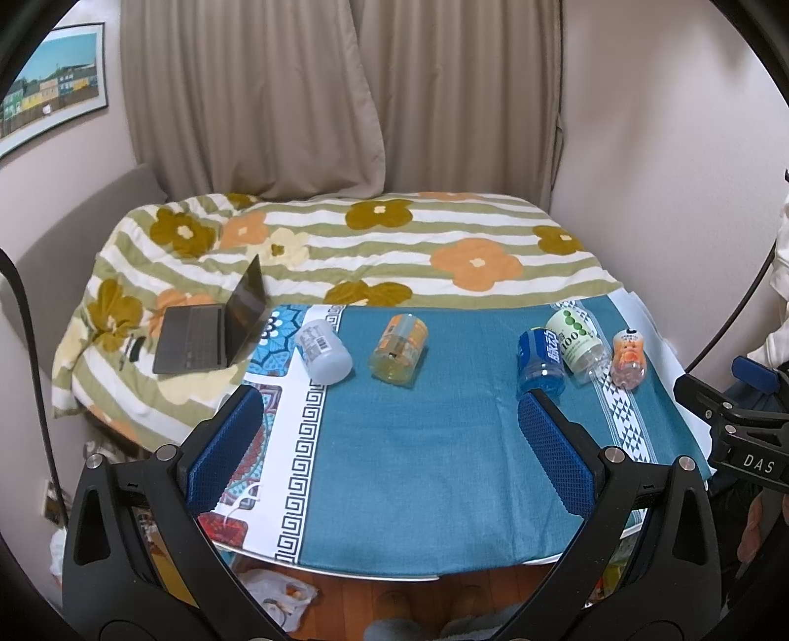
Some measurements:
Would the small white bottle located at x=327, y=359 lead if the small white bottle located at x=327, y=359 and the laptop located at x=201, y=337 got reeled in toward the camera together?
Yes.
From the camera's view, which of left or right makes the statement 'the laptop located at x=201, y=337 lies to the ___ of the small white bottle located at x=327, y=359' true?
Left.
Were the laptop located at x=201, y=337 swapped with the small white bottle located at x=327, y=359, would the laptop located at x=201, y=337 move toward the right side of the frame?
Yes.
